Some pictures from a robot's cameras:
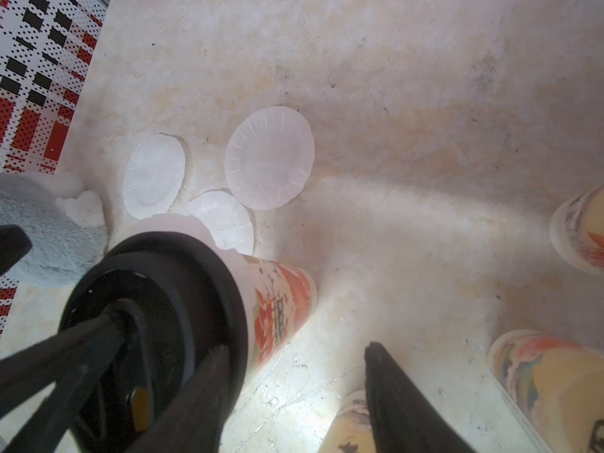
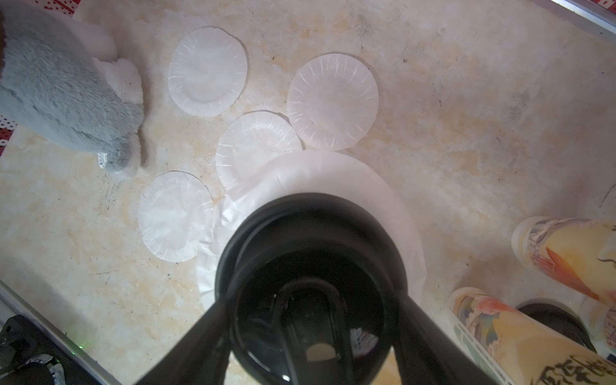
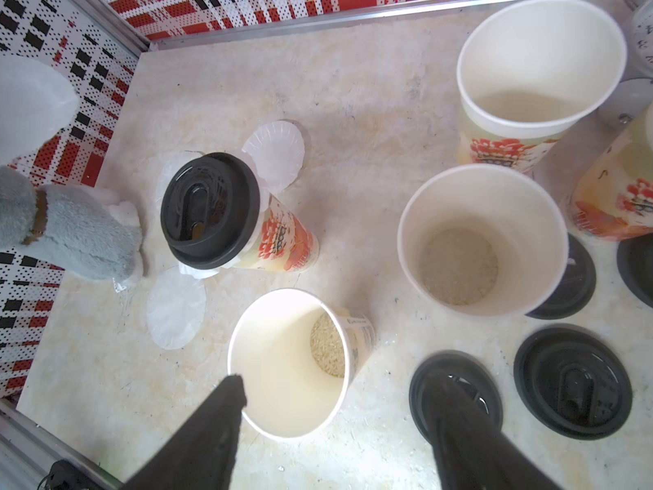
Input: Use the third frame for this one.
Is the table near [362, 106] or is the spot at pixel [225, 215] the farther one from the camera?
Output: The table near [362, 106].
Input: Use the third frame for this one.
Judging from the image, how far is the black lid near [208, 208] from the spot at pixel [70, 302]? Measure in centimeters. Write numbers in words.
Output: Fifty-two centimetres.
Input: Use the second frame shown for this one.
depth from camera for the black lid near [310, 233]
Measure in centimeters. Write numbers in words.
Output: Nine centimetres.
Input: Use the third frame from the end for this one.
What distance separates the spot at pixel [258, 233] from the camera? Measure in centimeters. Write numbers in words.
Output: Thirty centimetres.
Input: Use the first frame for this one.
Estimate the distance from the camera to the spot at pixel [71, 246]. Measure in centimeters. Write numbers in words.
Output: Thirty-two centimetres.
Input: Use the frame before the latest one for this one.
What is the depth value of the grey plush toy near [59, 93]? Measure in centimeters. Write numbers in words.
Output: Twenty-three centimetres.
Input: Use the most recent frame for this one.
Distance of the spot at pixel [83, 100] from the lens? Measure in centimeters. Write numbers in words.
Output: Fifty-eight centimetres.
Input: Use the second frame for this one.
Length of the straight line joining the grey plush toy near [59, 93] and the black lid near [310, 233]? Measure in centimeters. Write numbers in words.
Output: Thirty-two centimetres.
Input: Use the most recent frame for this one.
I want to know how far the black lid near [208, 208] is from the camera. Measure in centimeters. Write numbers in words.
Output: Twenty-one centimetres.
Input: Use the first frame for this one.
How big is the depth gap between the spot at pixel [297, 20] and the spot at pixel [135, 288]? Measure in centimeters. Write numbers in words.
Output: Twenty-two centimetres.
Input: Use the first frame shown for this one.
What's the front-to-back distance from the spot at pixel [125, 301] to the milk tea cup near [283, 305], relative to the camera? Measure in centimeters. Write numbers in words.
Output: Six centimetres.
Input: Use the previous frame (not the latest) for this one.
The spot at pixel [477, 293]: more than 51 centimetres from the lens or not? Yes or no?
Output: No.
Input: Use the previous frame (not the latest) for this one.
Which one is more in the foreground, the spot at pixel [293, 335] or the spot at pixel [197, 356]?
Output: The spot at pixel [197, 356].
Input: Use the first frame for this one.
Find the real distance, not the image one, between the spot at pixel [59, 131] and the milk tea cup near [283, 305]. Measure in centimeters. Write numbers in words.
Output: Sixty centimetres.
